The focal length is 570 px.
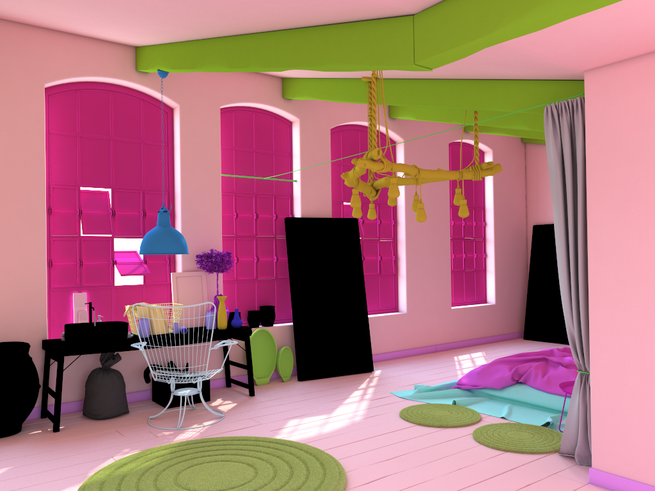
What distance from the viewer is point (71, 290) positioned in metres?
6.37

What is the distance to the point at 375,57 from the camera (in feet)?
10.8

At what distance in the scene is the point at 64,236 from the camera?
6330 millimetres

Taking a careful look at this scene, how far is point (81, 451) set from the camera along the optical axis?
4866 millimetres

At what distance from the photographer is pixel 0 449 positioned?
4962 mm

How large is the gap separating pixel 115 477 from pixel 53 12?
3852mm

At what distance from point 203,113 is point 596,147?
4.78 meters

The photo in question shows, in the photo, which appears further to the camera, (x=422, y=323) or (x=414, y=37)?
(x=422, y=323)

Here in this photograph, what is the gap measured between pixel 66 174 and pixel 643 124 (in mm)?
5654

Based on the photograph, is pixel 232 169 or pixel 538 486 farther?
pixel 232 169

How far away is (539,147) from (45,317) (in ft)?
29.9

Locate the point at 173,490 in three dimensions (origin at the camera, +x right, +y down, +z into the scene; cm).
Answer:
(-105, 163, 387)

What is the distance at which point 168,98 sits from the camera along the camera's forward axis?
6.87 m

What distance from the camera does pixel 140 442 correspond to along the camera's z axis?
509cm

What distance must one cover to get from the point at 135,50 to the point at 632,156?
5.41 m

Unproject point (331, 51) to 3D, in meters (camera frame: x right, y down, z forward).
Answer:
(0.03, -1.28, 3.63)

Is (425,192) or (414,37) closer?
(414,37)

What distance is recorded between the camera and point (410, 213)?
9302 mm

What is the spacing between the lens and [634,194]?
378 centimetres

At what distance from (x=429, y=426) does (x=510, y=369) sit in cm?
146

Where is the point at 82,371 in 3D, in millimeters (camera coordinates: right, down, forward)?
(-2683, 1306, 6219)

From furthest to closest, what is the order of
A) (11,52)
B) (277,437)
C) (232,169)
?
(232,169) > (11,52) > (277,437)

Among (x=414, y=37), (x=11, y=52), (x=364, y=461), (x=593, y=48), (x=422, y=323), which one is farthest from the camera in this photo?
(x=422, y=323)
